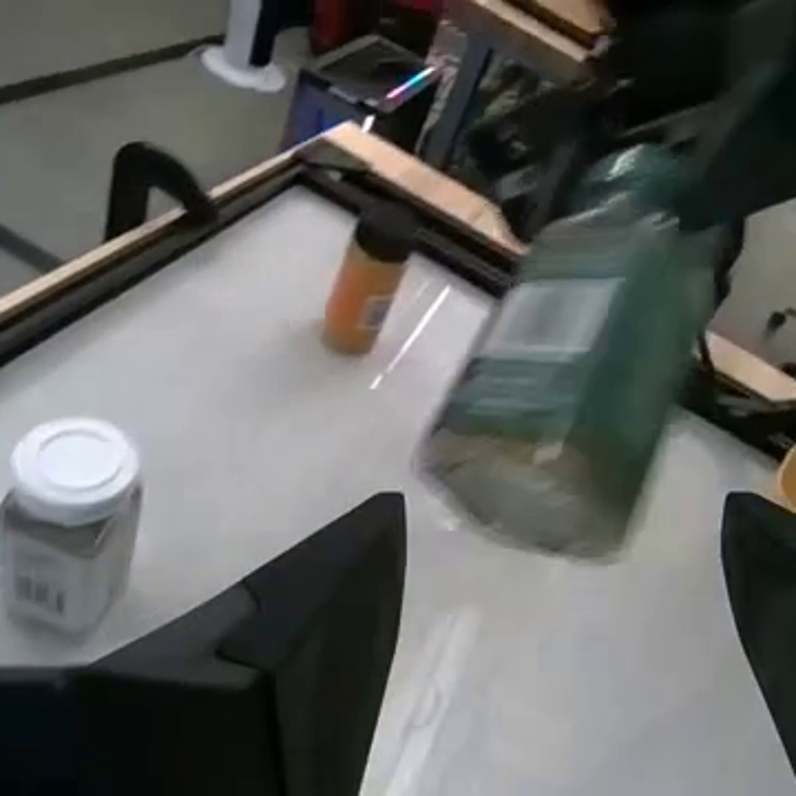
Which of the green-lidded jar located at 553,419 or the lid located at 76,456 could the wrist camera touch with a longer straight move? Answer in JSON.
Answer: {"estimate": "the lid"}
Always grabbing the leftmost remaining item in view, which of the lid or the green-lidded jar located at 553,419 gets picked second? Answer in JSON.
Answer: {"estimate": "the green-lidded jar"}
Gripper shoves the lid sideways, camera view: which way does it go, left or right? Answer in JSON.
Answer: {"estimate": "left"}
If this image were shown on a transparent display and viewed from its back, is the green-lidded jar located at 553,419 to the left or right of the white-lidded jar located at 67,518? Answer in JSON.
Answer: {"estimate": "left"}
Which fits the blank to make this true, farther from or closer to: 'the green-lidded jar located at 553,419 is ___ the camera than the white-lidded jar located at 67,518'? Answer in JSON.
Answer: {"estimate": "closer to"}
